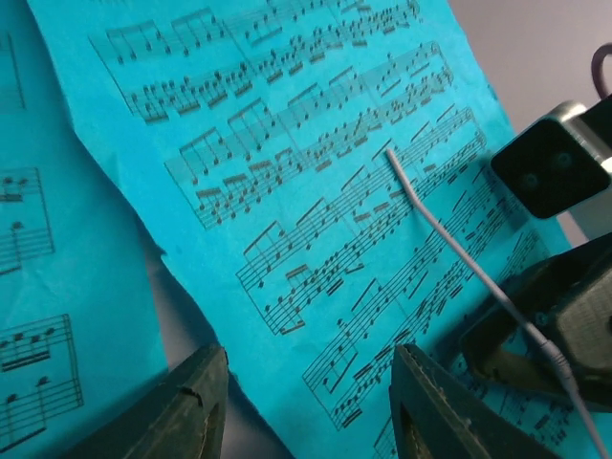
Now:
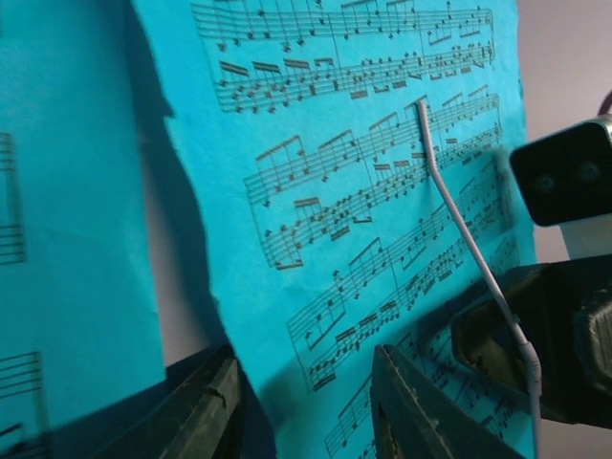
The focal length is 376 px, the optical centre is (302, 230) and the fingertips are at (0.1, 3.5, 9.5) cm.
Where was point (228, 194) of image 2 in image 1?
[224, 291]
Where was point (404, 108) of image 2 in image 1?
[372, 158]
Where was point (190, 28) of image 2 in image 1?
[167, 182]
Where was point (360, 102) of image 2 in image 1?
[326, 171]
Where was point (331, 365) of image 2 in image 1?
[355, 401]
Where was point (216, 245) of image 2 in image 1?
[221, 335]
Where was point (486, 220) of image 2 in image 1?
[492, 225]
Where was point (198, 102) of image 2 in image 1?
[183, 232]
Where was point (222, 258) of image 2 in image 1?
[230, 341]
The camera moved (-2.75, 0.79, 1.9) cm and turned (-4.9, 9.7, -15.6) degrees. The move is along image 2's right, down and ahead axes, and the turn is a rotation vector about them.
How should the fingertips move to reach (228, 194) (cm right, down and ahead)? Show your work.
In image 1: (224, 291)
Lens distortion: small
With the camera's turn undone = (224, 291) rotated by (4.9, -9.7, 15.6) degrees = (146, 228)
Parallax in x = 146 - 228 = -82 px
Pixels from centre = 146 - 302 = -156 px
Depth = (focal length × move right - pixels from centre × move ahead) / parallax = (376 × (-2.75) - (-156) × 1.9) / (-82) = (-1034 - (-296.4)) / (-82) = -737.6 / (-82) = 9.0 cm
Right of the camera = (x - centre x) × depth / focal length = (228 - 302) × 9.0 / 376 = -1.8 cm
Down from the camera = (y - centre y) × depth / focal length = (194 - 230) × 9.0 / 376 = -0.9 cm
From the fingertips = (right, down, depth) - fingertips = (-1.8, -0.9, 9.0) - (0.1, 3.5, 9.5) = (-1.9, -4.4, -0.5) cm
Would the fingertips close on that exact spot? no
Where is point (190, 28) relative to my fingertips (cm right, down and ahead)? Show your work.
In image 1: (167, 182)
Lens distortion: small
With the camera's turn undone = (167, 182) rotated by (4.9, -9.7, 15.6) degrees = (112, 97)
Parallax in x = 112 - 190 = -78 px
Pixels from centre = 112 - 302 = -190 px
Depth = (focal length × move right - pixels from centre × move ahead) / parallax = (376 × (-2.75) - (-190) × 1.9) / (-78) = (-1034 - (-361)) / (-78) = -673 / (-78) = 8.6 cm
Right of the camera = (x - centre x) × depth / focal length = (190 - 302) × 8.6 / 376 = -2.6 cm
Down from the camera = (y - centre y) × depth / focal length = (28 - 230) × 8.6 / 376 = -4.6 cm
From the fingertips = (right, down, depth) - fingertips = (-2.6, -4.6, 8.6) - (0.1, 3.5, 9.5) = (-2.7, -8.1, -0.9) cm
Would the fingertips close on that exact spot? no
